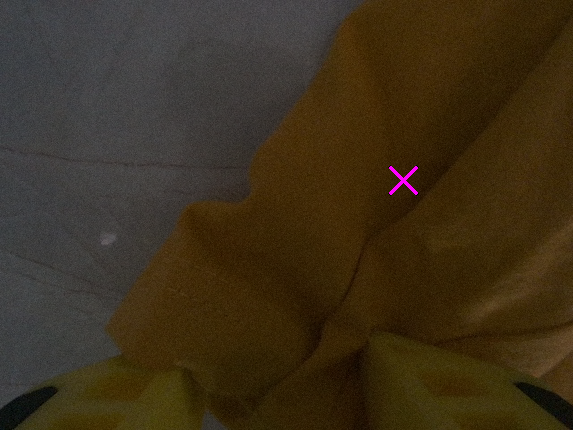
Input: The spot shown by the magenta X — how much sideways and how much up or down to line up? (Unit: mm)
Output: right: 28 mm / up: 44 mm
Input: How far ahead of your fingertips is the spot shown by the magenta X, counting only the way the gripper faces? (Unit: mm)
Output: 9 mm
